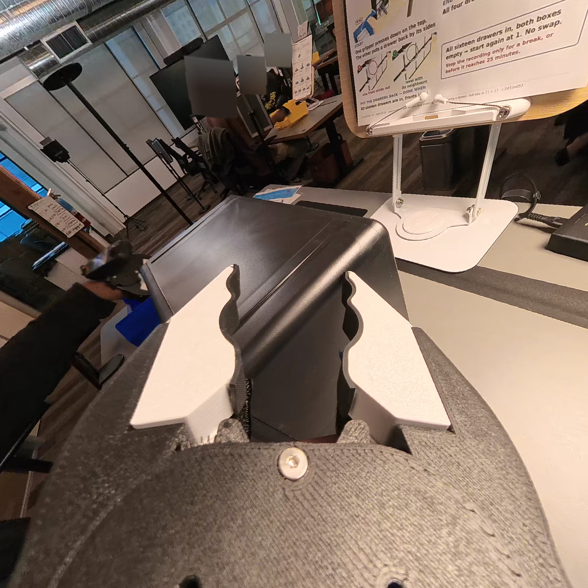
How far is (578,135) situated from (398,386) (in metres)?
2.285

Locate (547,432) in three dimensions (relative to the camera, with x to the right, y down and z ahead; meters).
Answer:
(0.223, 0.122, 0.217)

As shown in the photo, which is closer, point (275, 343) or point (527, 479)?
point (527, 479)

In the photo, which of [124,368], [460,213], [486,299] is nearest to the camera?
[124,368]

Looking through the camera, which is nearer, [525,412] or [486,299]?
[525,412]

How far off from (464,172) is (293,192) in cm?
173.2

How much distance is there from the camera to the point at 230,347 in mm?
82

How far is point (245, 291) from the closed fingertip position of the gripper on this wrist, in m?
0.044

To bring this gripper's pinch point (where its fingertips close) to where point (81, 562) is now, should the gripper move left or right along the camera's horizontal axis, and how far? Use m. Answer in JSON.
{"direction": "left", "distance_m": 0.032}

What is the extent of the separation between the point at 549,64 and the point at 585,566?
16.51 inches

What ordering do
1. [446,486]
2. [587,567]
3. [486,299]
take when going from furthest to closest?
[486,299] > [587,567] > [446,486]

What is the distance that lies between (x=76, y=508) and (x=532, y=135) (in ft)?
8.969

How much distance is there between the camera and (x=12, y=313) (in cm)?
305.7

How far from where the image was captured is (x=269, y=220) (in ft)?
0.781

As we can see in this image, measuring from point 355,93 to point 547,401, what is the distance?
491 mm

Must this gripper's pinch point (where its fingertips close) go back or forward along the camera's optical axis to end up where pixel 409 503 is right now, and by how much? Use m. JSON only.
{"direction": "back", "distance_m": 0.107}

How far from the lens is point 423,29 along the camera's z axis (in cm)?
29.9

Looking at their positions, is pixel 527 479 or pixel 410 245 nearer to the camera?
pixel 527 479

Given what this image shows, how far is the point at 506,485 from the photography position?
0.052m

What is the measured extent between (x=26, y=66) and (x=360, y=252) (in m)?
7.368

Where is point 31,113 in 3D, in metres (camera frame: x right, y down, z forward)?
(-5.132, -3.524, 4.815)

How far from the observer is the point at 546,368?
0.245m

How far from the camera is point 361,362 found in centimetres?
7.8

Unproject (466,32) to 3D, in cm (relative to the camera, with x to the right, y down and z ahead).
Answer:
(19.0, -28.8, 27.2)

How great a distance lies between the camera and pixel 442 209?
0.442 metres

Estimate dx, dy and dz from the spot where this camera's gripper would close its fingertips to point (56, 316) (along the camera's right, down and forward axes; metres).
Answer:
(-0.467, 0.059, 0.334)

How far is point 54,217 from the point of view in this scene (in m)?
2.074
